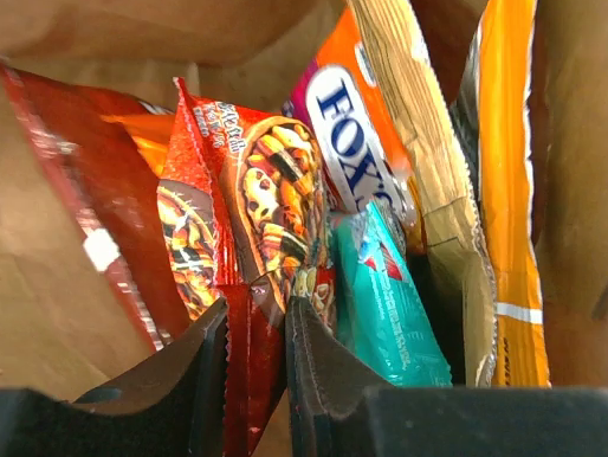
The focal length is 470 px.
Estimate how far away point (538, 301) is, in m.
0.108
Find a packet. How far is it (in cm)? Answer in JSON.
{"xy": [382, 322], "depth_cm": 16.3}
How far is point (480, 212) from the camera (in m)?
0.128
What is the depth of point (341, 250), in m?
0.182
